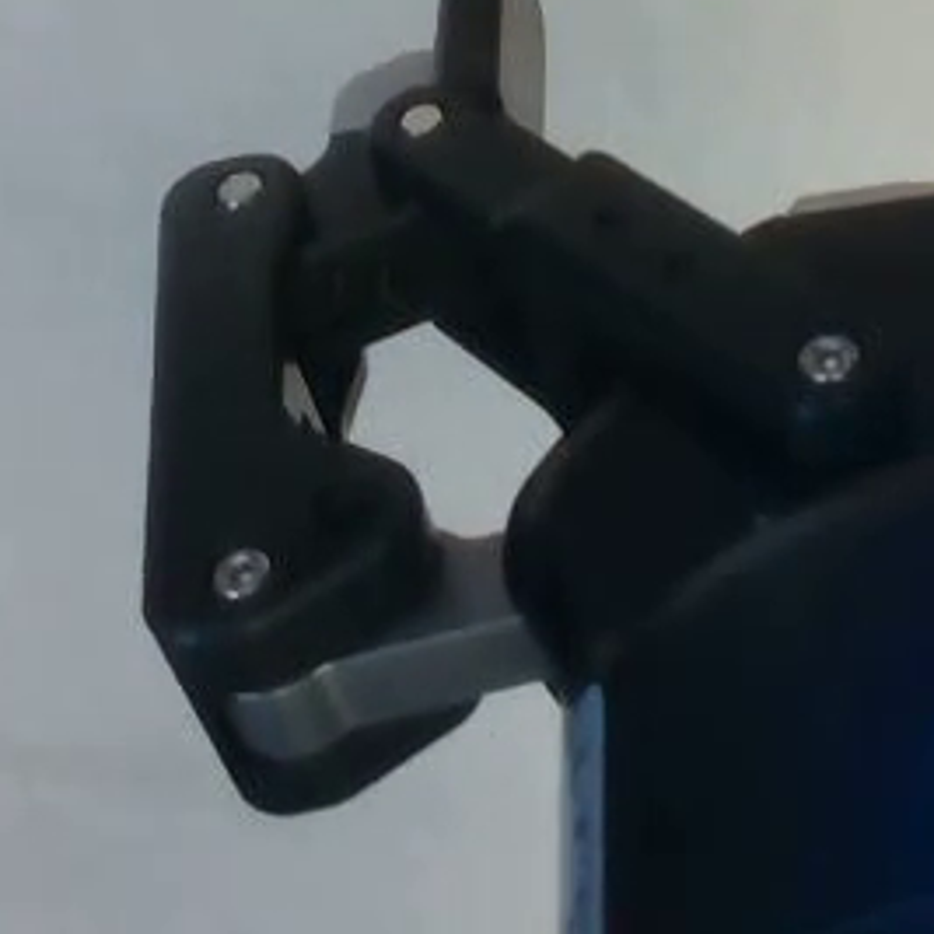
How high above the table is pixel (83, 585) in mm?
0 millimetres
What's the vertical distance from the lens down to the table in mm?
404 millimetres
